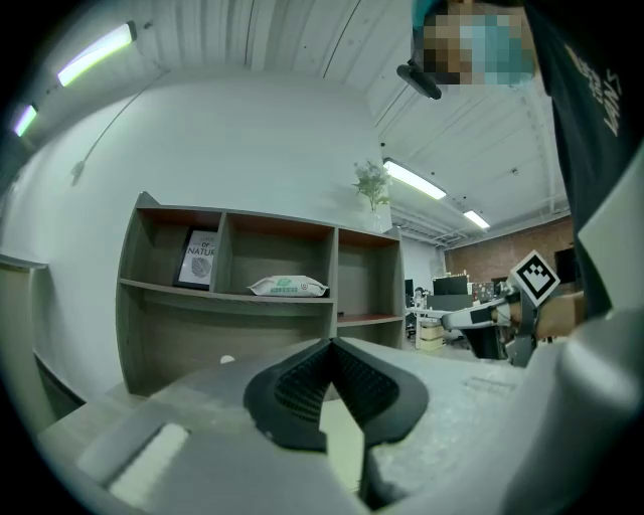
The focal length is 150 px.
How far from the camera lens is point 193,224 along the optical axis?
1.270 ft

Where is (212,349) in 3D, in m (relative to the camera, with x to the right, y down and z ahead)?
(-0.355, 0.276, 0.364)

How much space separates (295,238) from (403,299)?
424 mm

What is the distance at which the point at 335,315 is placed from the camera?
38.5 cm

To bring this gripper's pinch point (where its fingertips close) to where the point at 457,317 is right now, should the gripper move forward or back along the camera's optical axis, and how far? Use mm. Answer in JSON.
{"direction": "forward", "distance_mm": 60}

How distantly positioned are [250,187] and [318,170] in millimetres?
303

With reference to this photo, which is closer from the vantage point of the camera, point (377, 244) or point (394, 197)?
point (377, 244)

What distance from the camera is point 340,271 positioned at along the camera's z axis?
55.4 centimetres

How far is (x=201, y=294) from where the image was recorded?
0.29 m

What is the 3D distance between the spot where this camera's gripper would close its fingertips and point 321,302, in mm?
276

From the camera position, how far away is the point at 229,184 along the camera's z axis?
0.47 metres

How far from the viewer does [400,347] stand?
0.44m

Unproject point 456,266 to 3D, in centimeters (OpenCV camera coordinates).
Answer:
(432.5, 16.7, 417.4)

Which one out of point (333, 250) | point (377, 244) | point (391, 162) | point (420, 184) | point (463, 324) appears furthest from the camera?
point (420, 184)

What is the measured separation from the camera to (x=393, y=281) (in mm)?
522

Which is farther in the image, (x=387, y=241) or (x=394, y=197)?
(x=394, y=197)

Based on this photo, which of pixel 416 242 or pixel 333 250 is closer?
pixel 333 250

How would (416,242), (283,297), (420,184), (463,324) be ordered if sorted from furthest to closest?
(416,242), (420,184), (283,297), (463,324)

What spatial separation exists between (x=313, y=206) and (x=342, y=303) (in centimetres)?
38.3

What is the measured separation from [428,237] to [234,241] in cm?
485.7

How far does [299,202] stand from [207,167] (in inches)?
16.17

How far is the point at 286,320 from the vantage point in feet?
1.51

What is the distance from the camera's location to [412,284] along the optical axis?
8.802 ft

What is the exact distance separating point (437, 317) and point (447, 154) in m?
2.51

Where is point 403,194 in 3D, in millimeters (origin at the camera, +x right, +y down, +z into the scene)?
(1391, -1225, 2482)

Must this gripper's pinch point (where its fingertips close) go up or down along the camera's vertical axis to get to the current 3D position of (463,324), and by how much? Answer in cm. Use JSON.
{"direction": "down", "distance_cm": 3.7}

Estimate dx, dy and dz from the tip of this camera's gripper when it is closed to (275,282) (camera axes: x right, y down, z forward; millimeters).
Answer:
(-140, 0, 259)
